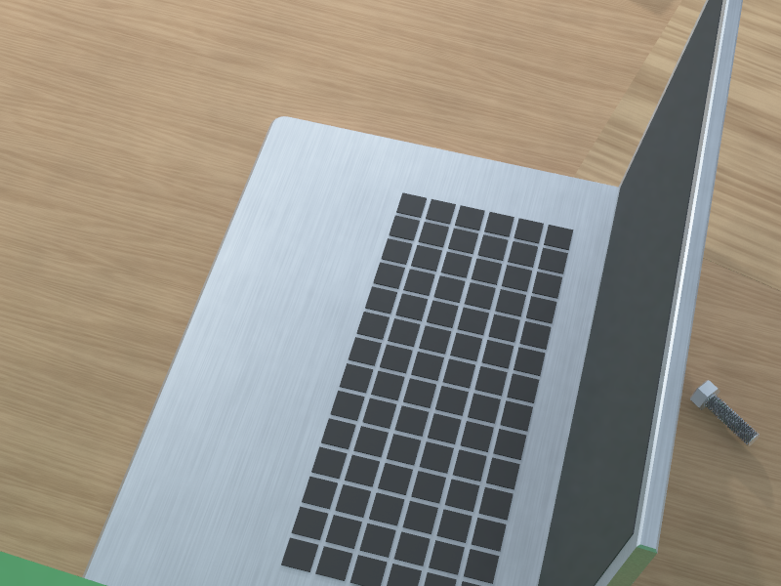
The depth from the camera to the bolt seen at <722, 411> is 30.6 inches.
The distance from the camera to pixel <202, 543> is 28.4 inches.
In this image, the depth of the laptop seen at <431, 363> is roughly 31.1 inches.
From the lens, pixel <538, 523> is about 28.9 inches away.
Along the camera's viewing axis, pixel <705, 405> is 30.9 inches out.
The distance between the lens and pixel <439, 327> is 31.7 inches.
